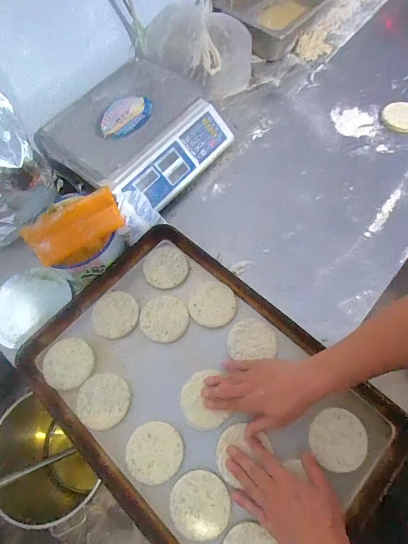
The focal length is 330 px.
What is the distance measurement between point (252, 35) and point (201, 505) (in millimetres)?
1093

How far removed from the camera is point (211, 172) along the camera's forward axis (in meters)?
0.80

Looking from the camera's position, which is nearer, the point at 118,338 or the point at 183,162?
the point at 118,338

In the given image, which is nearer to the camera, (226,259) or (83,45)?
(226,259)

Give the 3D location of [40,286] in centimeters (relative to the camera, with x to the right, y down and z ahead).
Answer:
(-35.3, 3.1, 70.2)

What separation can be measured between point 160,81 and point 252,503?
0.89 metres

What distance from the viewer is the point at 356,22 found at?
105.5cm

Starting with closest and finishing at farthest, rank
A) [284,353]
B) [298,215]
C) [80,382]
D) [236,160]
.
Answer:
[80,382]
[284,353]
[298,215]
[236,160]

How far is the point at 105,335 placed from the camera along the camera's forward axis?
635 mm

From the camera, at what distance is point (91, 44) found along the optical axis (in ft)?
2.76

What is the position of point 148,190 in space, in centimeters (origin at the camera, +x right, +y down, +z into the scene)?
(-12.4, -18.1, 72.9)

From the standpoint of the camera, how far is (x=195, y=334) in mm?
633

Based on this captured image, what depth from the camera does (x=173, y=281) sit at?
0.68 m

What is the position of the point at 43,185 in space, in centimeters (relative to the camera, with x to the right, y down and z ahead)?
(-35.3, -19.1, 71.6)

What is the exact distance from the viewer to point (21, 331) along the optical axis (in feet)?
2.17

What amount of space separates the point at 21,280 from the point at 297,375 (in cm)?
59.9

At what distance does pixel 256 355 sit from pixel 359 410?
0.19 meters

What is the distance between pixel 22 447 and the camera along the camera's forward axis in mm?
1034

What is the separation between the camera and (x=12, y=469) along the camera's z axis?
3.225ft

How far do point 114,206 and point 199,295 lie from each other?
24.7 cm

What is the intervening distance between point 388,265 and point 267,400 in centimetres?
39.2

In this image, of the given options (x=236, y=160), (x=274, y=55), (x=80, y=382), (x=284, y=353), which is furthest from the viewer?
(x=274, y=55)

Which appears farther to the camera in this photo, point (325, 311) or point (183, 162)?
point (183, 162)
